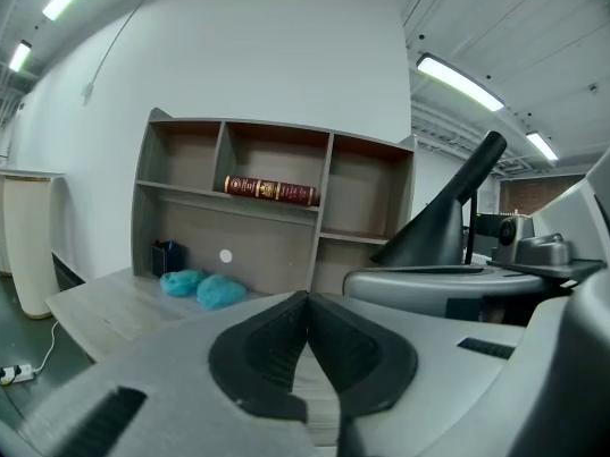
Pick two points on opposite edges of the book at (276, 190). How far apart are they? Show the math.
Actual size ≈ 22.5 cm
Opposite edges: (224, 183), (317, 197)
Apparent size = √((317 − 224)² + (197 − 183)²) = 94 px
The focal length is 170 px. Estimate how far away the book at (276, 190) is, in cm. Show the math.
Depth = focal length × actual size ÷ apparent size = 170 × 22.5 ÷ 94 = 40.7 cm
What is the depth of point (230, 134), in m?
0.474
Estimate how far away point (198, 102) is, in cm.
55.3
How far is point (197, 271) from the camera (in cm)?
51.7
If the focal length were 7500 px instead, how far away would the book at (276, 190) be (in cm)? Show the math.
Depth = focal length × actual size ÷ apparent size = 7500 × 22.5 ÷ 94 = 1795.2 cm
